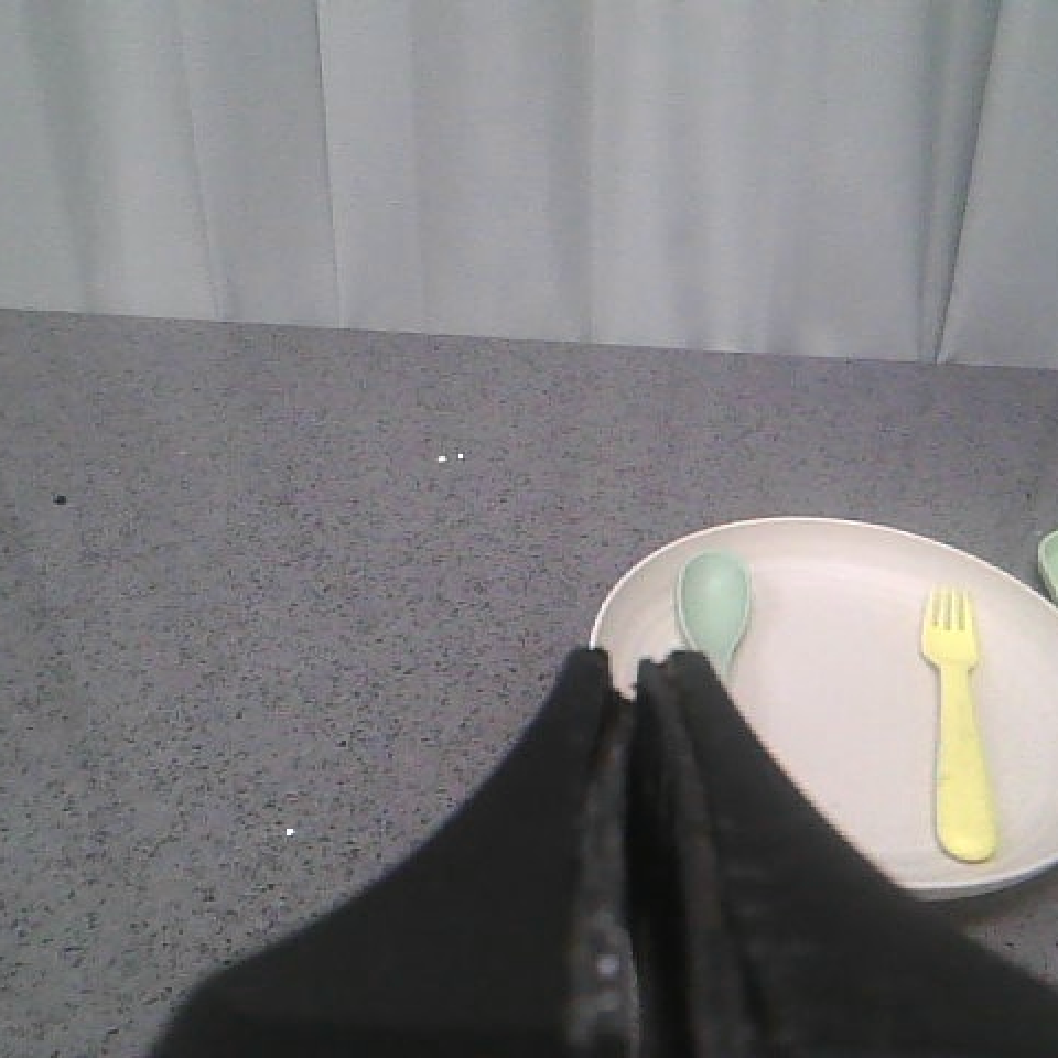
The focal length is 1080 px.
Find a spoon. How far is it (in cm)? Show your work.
Pixel: (710, 594)
Edge pixels: (677, 617), (748, 617)
Apparent size = 748 - 677 = 71 px
Real size ~ 3.3 cm
Depth = focal length * real size / apparent size = 1080 * 3.3 / 71 = 50.2 cm
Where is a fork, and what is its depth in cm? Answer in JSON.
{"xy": [966, 827], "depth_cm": 41.4}
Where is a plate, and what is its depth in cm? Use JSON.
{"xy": [834, 684], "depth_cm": 49.1}
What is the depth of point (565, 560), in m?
0.566
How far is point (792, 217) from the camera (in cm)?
75.7
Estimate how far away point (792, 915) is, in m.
0.070
